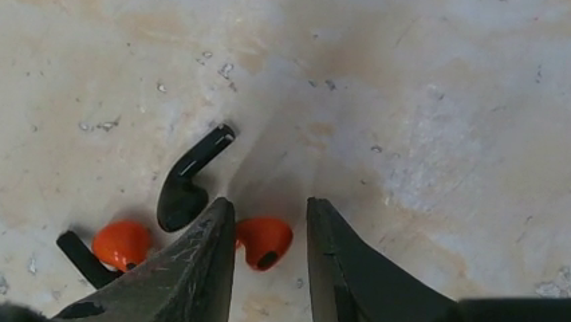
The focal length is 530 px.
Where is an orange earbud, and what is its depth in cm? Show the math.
Position in the image: (267, 236)
Opposite edges: (264, 218), (264, 270)
Size in the image = 270 - 218 = 52 px
True size ≈ 1.5 cm
Distance = focal length · true size / size in the image = 530 · 1.5 / 52 = 15.3 cm
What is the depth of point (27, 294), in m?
0.165
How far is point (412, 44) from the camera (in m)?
0.139
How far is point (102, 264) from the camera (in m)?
0.152
